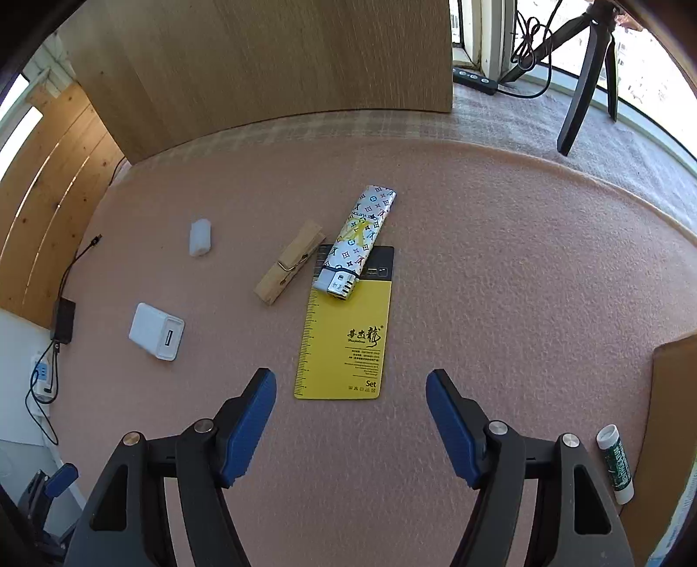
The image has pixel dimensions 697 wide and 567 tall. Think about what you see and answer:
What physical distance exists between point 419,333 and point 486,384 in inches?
1.93

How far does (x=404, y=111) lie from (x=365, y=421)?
263 millimetres

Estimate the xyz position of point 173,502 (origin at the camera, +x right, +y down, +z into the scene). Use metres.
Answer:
(-0.150, 0.170, 0.143)

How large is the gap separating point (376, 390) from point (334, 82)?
0.267m

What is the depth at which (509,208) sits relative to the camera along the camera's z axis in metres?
0.155

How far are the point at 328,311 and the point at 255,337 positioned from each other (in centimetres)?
5.3

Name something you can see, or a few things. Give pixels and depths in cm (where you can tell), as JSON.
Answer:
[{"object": "tripod", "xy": [583, 74]}, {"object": "white USB charger", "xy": [156, 331], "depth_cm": 16.5}, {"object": "pink bench", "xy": [500, 271], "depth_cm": 14.5}, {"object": "yellow ruler card", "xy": [344, 344], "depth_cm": 15.3}, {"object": "cardboard box", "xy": [675, 392]}, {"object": "green-and-white tube", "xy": [617, 462]}]

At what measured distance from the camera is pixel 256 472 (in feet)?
0.461

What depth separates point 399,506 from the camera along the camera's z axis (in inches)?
4.65

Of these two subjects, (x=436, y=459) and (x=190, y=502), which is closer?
(x=190, y=502)

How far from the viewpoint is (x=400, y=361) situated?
14.4cm

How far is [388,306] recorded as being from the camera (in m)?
0.154

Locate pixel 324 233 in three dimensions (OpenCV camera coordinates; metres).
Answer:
(-0.017, -0.047, 0.179)

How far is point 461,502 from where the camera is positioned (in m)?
0.111

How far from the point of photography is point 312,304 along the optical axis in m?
0.165

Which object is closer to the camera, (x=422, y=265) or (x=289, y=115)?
(x=422, y=265)

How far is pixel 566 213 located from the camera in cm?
14.3

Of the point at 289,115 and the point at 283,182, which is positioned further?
the point at 289,115
